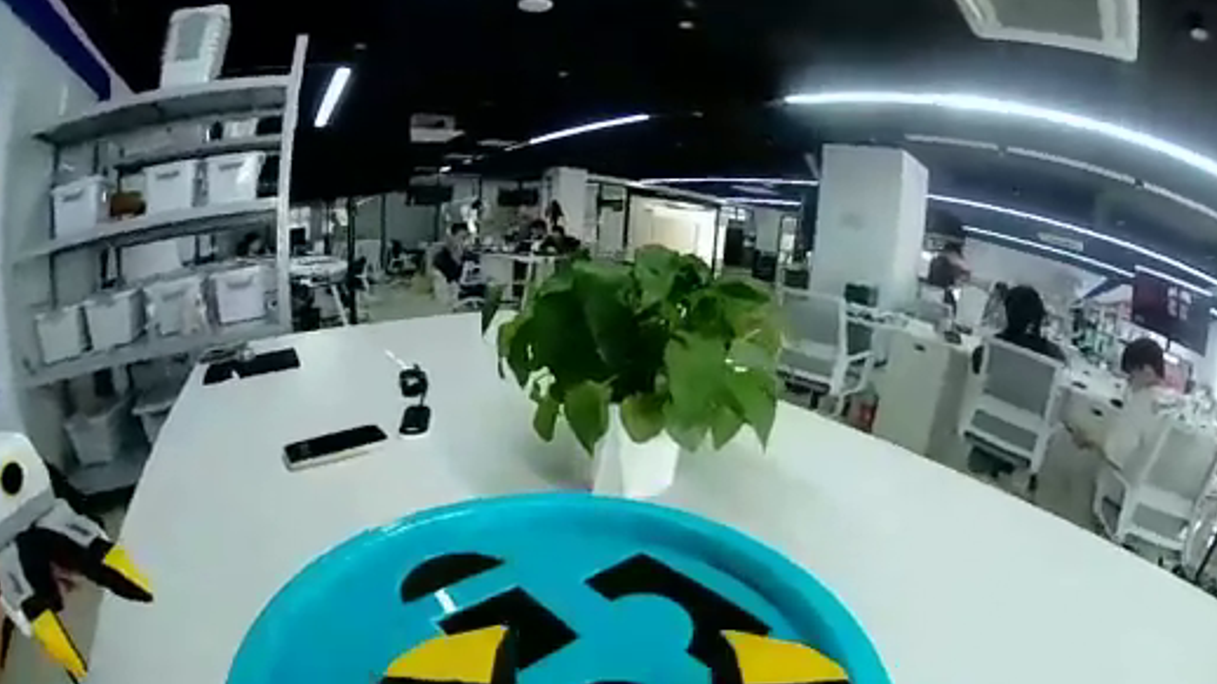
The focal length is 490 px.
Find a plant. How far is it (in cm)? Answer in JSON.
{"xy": [659, 339], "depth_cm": 51.4}
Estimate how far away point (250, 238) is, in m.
4.405
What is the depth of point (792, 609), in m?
0.160
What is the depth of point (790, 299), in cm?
281.1
